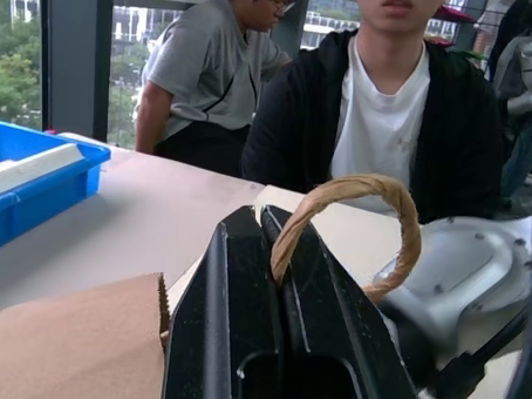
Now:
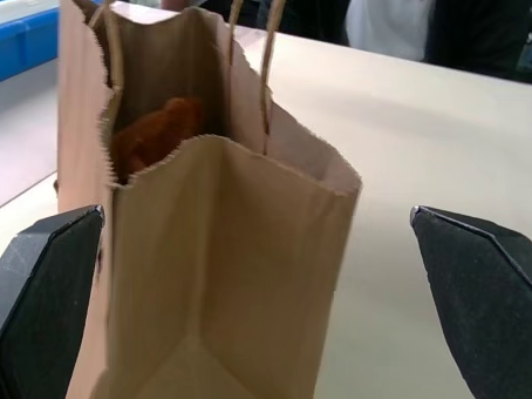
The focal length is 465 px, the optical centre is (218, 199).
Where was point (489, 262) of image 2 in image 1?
on the gripper
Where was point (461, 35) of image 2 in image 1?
[441, 186]
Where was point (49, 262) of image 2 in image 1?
on the gripper
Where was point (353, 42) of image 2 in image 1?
hidden
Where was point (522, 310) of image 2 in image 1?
on the gripper
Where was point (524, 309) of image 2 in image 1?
on the gripper
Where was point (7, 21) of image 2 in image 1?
out of view
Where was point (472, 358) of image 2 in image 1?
on the gripper
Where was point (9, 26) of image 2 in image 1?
out of view
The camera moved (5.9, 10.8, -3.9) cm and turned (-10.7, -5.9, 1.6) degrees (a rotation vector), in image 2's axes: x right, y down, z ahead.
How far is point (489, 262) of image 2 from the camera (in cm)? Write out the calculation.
Match in image 1: it moves with the camera, so can't triangulate
Depth ≈ 7.8 cm
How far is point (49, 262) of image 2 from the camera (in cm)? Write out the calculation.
Match in image 1: it moves with the camera, so can't triangulate
Depth ≈ 7.4 cm
